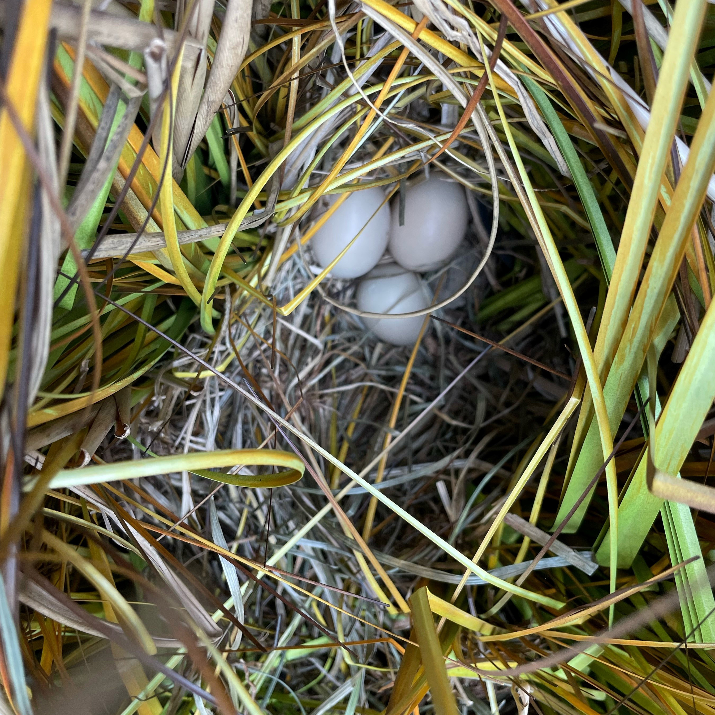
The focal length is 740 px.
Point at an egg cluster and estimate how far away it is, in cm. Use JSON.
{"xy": [403, 245], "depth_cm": 40.6}
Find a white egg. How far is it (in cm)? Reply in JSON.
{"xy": [428, 224], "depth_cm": 39.4}
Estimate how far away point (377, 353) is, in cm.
44.2
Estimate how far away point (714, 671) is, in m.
0.292
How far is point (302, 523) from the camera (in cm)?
38.4
